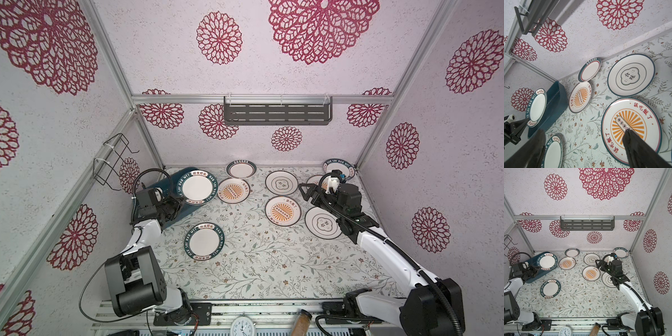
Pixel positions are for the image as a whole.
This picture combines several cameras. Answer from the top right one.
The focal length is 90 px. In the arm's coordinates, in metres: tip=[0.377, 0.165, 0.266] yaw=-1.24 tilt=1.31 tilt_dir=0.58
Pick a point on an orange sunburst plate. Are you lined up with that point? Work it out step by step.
Orange sunburst plate: pixel (637, 120)
Going straight down, the gripper lands at: (655, 157)
Offset right in the image ~ -0.006 m
Offset up in the image ~ 0.086 m
Image right, in the arm's axes = (cos(yaw), sin(yaw)) = (cos(-1.24), sin(-1.24)) = (0.325, -0.946)
Image up, in the arm's axes = (-sin(yaw), cos(yaw)) = (0.946, 0.325)
Move = offset right * image right + offset up * image up = -0.006 * (0.325, -0.946) + 0.086 * (0.946, 0.325) = (0.079, 0.034) m
Target = tip + move = (0.377, 0.165) + (0.079, 0.034) = (0.456, 0.199) m
Distance to move = sqrt(0.079**2 + 0.034**2) = 0.086 m
Lined up (within 0.02 m)? 0.086 >= 0.02, so no
